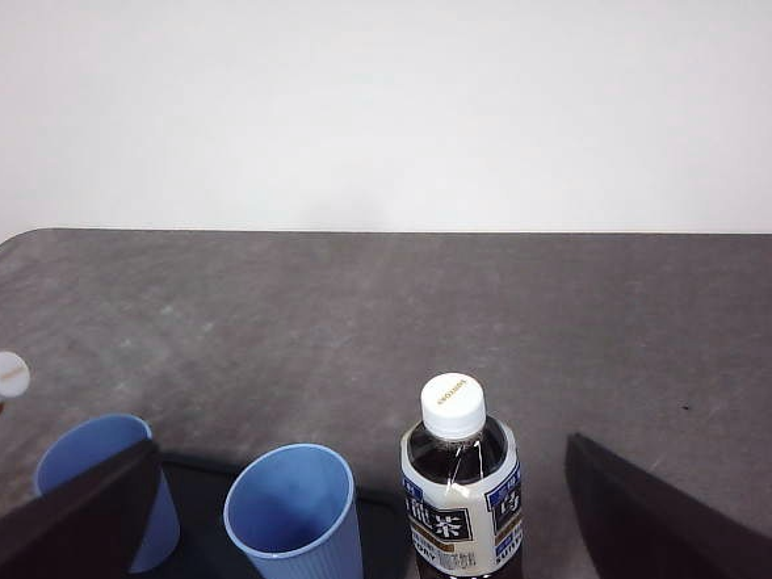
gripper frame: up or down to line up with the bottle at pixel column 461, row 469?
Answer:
Down
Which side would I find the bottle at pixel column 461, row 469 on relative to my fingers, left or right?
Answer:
Right
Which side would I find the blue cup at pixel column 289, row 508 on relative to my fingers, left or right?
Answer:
Left
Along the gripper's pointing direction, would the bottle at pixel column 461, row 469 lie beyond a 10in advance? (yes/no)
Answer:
No
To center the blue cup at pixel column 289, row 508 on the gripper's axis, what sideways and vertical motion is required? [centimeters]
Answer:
Left by 5.2cm, down by 21.0cm
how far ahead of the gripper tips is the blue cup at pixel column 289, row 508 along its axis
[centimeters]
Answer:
Approximately 23.8cm
